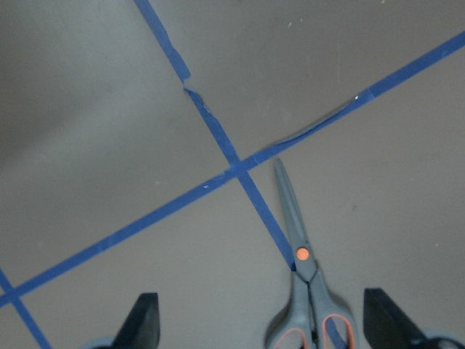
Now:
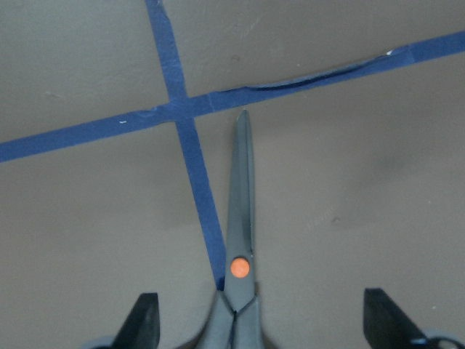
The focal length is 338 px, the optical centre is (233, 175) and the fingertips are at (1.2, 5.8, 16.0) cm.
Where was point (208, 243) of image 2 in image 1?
[277, 243]
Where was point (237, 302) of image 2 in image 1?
[307, 275]
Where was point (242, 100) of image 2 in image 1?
[274, 152]
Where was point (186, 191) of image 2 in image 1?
[255, 216]
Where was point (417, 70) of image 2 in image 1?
[378, 102]
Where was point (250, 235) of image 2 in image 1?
[303, 232]
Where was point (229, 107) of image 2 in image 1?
[267, 159]
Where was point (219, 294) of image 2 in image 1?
[294, 273]
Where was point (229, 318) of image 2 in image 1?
[305, 287]
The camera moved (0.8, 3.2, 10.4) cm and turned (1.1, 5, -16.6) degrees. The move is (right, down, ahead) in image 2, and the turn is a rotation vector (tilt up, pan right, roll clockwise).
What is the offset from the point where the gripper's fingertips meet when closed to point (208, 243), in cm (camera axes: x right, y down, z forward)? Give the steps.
Match in image 1: (277, 243)
Lens distortion: small
Corrected for the turn = (277, 243) rotated by (-1.1, -5, 16.6) degrees = (226, 255)
Parallax in x = 226 - 208 = 18 px
Pixels from centre = 226 - 233 = -7 px
Depth = (focal length * move right - pixels from centre * move ahead) / parallax = (338 * 0.8 - (-7) * 10.4) / 18 = (270.4 - (-72.8)) / 18 = 343.2 / 18 = 19.1 cm
Right of the camera = (x - centre x) * depth / focal length = (208 - 233) * 19.1 / 338 = -1.4 cm
Down from the camera = (y - centre y) * depth / focal length = (243 - 175) * 19.1 / 338 = 3.8 cm
Offset = (right, down, depth) - fingertips = (-1.4, 3.8, 19.1) - (1.2, 5.8, 16.0) = (-2.6, -2.0, 3.1) cm
Between the fingers? no
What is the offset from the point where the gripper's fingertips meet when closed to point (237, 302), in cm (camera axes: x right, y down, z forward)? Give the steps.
Match in image 1: (307, 275)
Lens distortion: small
Corrected for the turn = (307, 275) rotated by (-1.1, -5, 16.6) degrees = (245, 294)
Parallax in x = 245 - 237 = 8 px, too small to triangulate
Depth by eye ~ 18.2 cm
Right of the camera = (x - centre x) * depth / focal length = (237 - 233) * 18.2 / 338 = 0.2 cm
Down from the camera = (y - centre y) * depth / focal length = (302 - 175) * 18.2 / 338 = 6.8 cm
Offset = (right, down, depth) - fingertips = (0.2, 6.8, 18.2) - (1.2, 5.8, 16.0) = (-1.0, 1.0, 2.2) cm
Between the fingers? no
